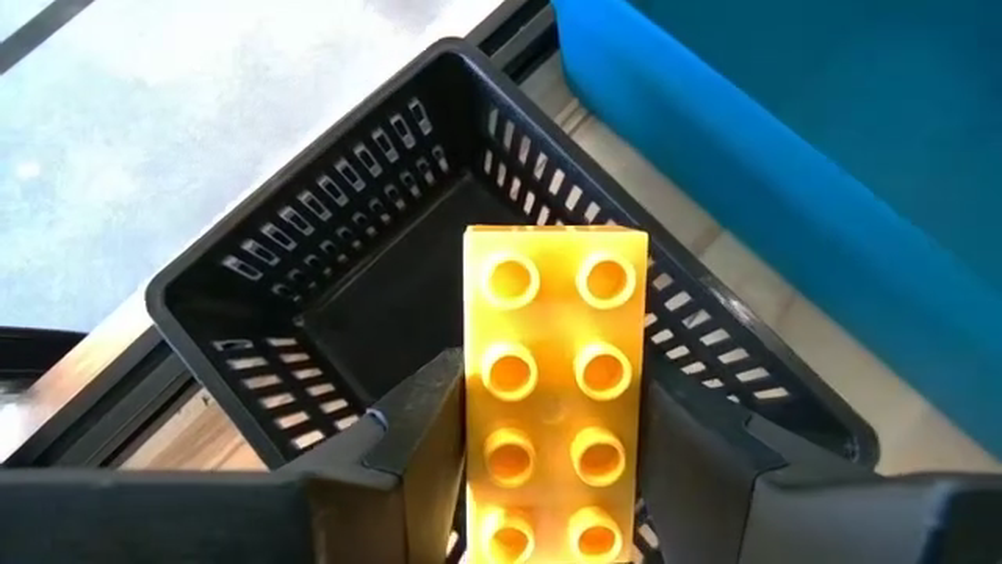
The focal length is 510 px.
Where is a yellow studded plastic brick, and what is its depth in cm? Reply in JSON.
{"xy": [558, 390], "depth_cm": 8.9}
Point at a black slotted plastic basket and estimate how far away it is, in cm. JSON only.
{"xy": [313, 298], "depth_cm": 17.5}
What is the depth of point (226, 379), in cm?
12.7
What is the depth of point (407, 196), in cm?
17.5
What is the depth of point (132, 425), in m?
0.166
